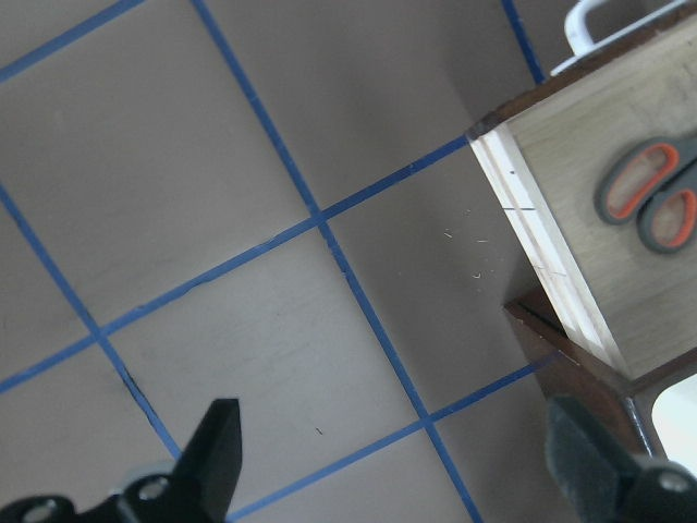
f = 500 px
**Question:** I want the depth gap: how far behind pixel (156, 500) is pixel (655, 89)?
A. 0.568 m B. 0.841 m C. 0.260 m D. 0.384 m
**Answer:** C

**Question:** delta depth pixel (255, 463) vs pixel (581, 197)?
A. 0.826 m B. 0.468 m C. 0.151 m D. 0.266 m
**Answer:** C

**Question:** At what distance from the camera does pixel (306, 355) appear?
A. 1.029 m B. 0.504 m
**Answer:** B

